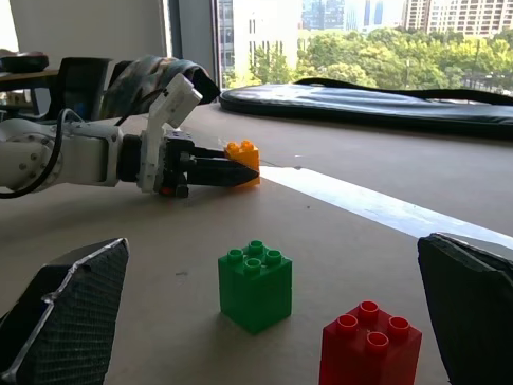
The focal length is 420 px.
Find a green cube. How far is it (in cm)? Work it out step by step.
Position in the image: (256, 273)
Opposite edges: (254, 240), (254, 332)
Span in pixels = 332 - 240 = 92 px
Actual span ≈ 5.2 cm
Depth = focal length * actual span / span in pixels = 420 * 5.2 / 92 = 23.7 cm
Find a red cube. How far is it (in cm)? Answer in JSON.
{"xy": [371, 347], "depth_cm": 16.3}
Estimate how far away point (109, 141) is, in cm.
38.0
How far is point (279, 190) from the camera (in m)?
0.425
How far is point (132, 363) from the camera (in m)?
0.218
